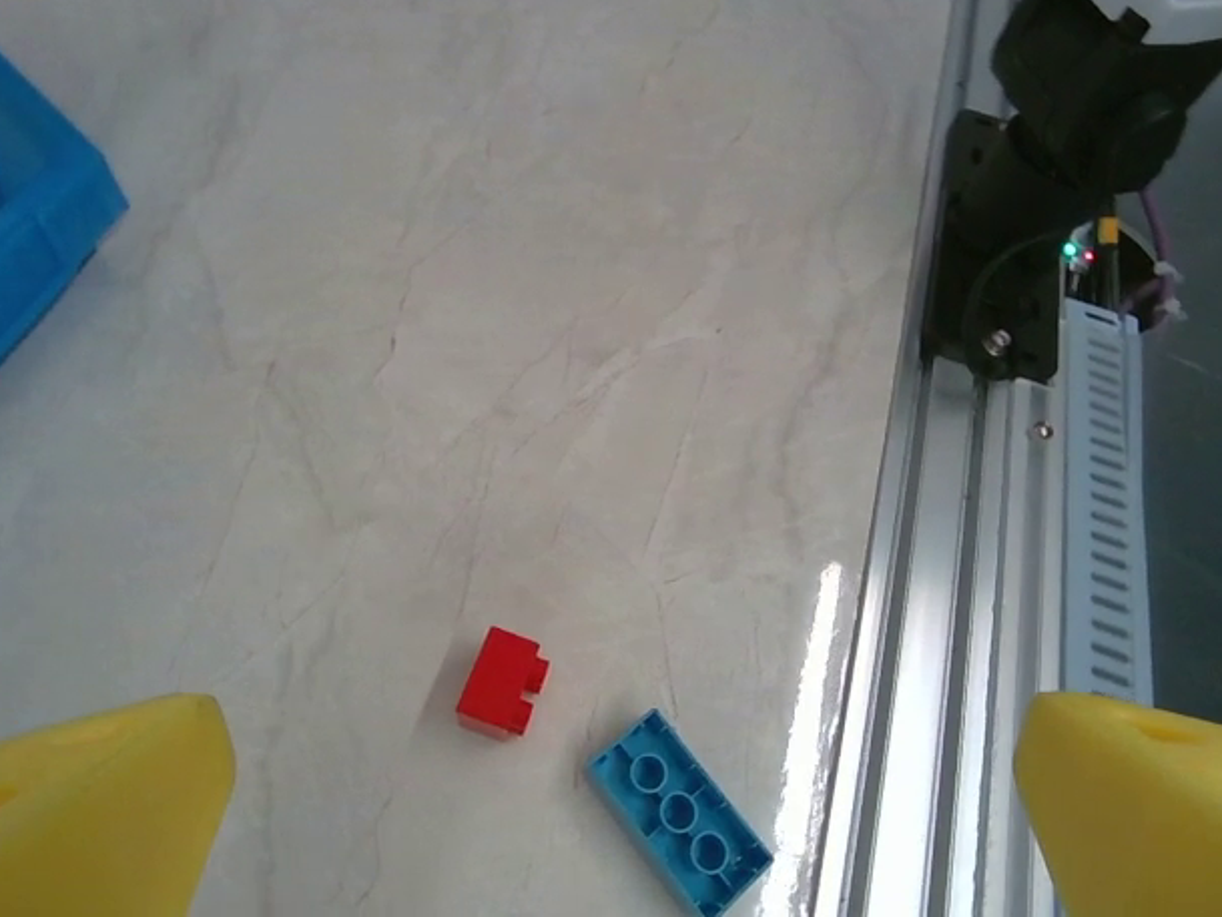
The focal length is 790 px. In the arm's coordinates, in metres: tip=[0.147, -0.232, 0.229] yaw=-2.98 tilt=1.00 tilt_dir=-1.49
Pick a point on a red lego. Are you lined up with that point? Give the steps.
Red lego: at (510, 667)
Where the gripper would land if lowered vertically: (541, 848)
Error right in the picture ≈ -0.014 m
Error up in the picture ≈ 0.055 m
Picture right, in the arm's axes = (cos(yaw), sin(yaw)) = (cos(-2.98), sin(-2.98)) = (-0.987, -0.161)
Picture up, in the arm's axes = (-sin(yaw), cos(yaw)) = (0.161, -0.987)
Move = error right × picture right + error up × picture up = -0.014 × (-0.987, -0.161) + 0.055 × (0.161, -0.987) = (0.023, -0.052) m
New position = tip + move = (0.147, -0.232) + (0.023, -0.052) = (0.170, -0.284) m
Length of the move = √(0.023² + (-0.052)²) = 0.057 m
Lined up (within 0.02 m)? 0.057 ≥ 0.02, so no
